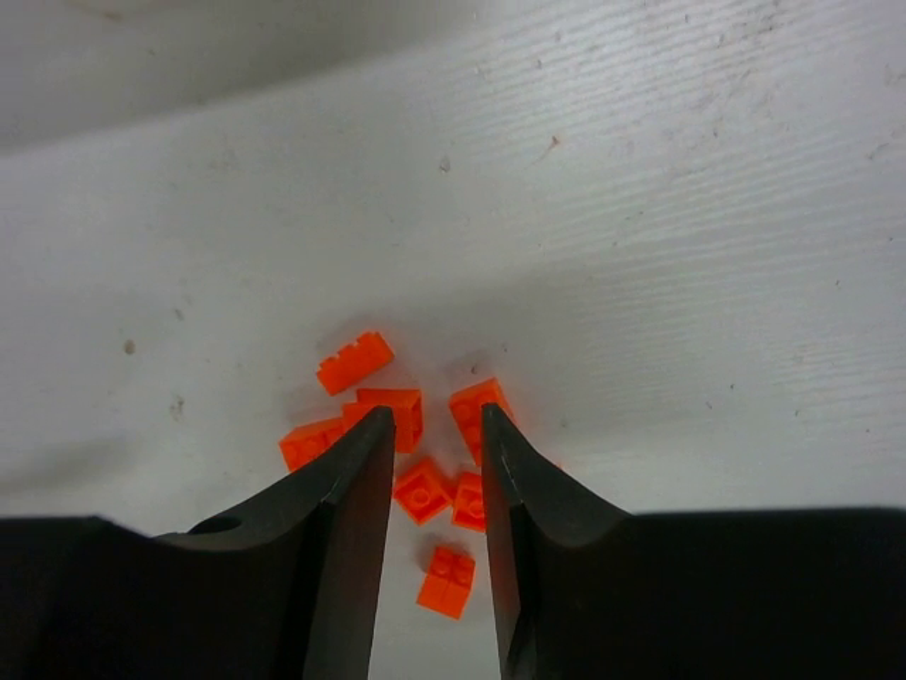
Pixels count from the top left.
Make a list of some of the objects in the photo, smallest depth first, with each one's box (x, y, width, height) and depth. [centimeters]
1. orange toy brick: [317, 332, 77, 63], 17.9 cm
2. orange toy brick: [449, 378, 63, 87], 18.0 cm
3. orange toy brick: [392, 458, 61, 68], 18.5 cm
4. orange toy brick: [452, 472, 34, 59], 18.6 cm
5. orange toy brick: [418, 547, 58, 72], 18.7 cm

